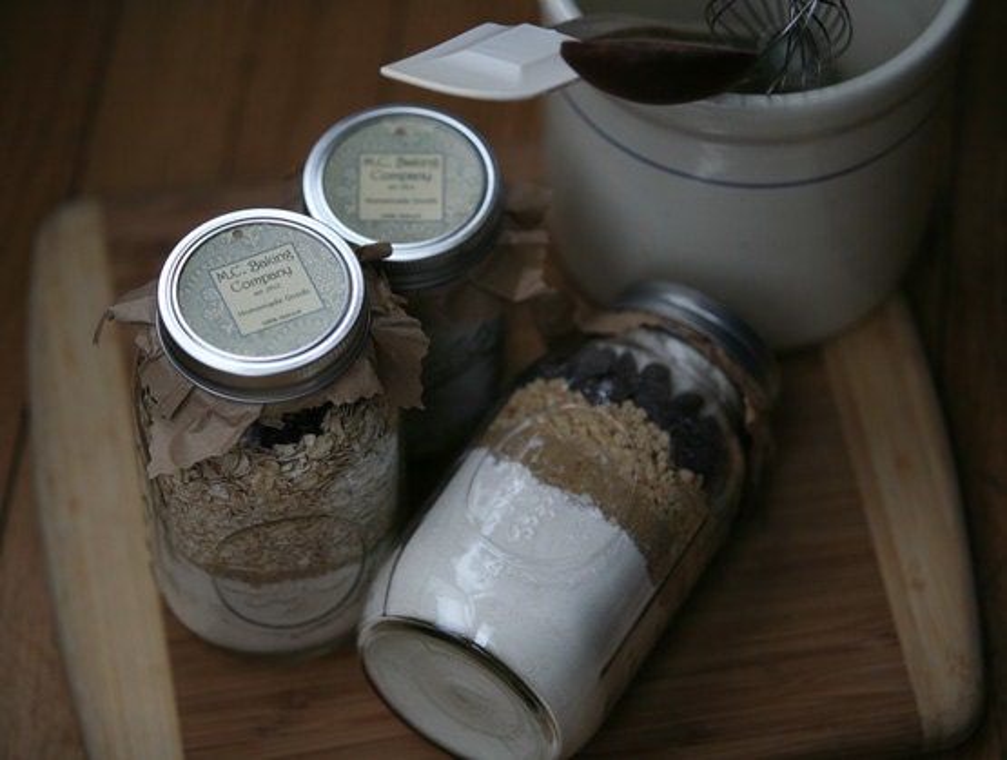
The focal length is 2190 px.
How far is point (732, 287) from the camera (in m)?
0.962
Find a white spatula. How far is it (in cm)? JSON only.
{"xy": [574, 58], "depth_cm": 81.6}
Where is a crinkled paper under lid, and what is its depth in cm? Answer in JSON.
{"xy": [225, 418], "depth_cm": 79.1}
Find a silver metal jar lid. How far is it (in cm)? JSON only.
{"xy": [262, 305], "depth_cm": 79.9}
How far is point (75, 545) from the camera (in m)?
0.946
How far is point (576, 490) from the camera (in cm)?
86.1
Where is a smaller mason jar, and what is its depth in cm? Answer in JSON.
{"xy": [283, 430], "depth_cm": 80.8}
